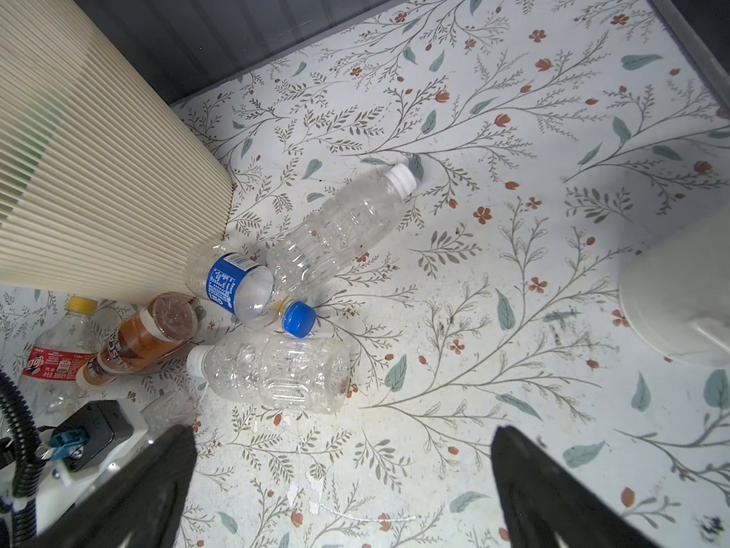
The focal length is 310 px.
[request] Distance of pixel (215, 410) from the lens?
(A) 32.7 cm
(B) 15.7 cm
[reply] A
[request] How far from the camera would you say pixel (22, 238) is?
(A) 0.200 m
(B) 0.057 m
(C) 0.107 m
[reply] A
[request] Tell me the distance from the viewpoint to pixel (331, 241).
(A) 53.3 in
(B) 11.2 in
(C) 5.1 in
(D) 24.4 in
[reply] B
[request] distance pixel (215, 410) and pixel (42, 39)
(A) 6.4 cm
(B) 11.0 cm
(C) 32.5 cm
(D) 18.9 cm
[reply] C
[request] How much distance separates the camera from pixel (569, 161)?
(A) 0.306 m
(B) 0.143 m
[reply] A
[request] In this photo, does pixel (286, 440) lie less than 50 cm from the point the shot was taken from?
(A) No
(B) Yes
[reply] B
